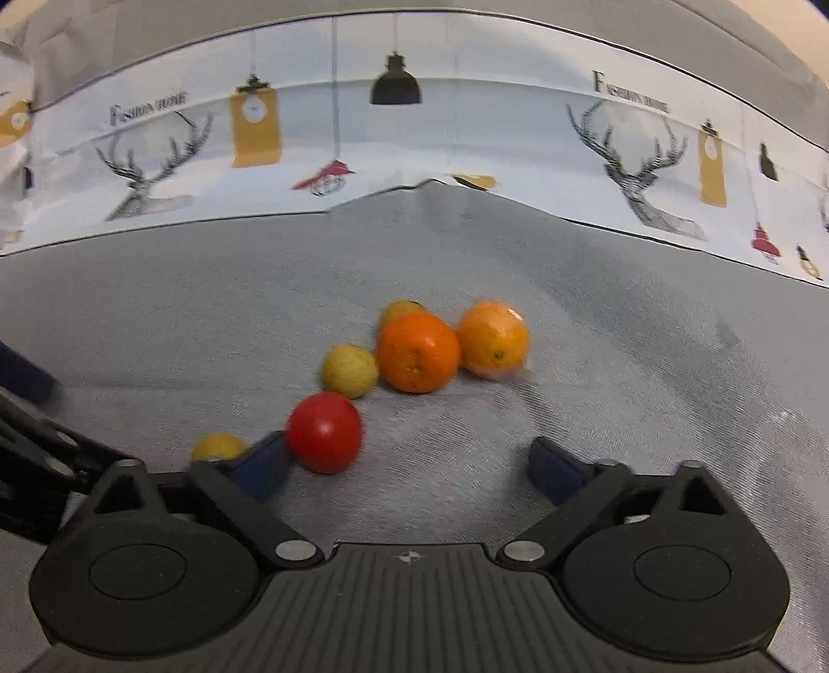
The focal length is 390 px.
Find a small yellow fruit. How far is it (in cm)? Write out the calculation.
Location: (349, 367)
Edges: (323, 361), (377, 380)
Size in the image = √((377 − 323)² + (380 − 361)²) = 57 px
Actual size ≈ 2.5 cm
Depth = focal length × actual size ÷ size in the image = 390 × 2.5 ÷ 57 = 17.1 cm
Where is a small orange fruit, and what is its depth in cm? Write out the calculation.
Location: (418, 349)
Edges: (376, 352), (460, 352)
Size in the image = 460 − 376 = 84 px
Actual size ≈ 3.7 cm
Depth = focal length × actual size ÷ size in the image = 390 × 3.7 ÷ 84 = 17.2 cm
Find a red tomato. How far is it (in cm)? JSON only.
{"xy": [324, 426], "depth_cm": 13.1}
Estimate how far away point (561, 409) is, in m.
0.162
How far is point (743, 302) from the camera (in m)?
0.255
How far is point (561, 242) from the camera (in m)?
0.257
